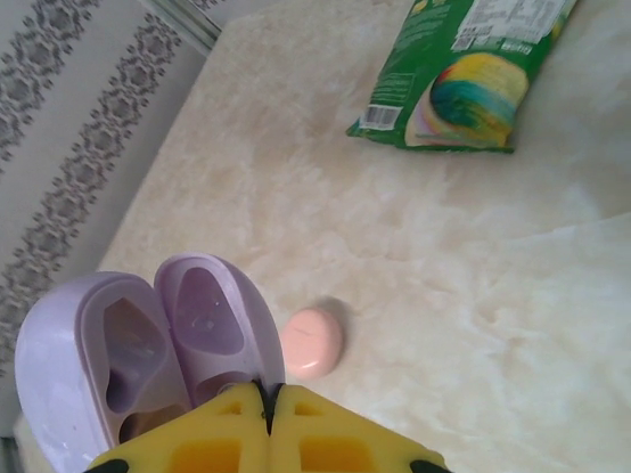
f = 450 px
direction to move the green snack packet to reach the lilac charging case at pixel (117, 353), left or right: left
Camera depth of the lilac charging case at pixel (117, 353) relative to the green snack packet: closer.
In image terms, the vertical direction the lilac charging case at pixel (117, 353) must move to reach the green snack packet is up.
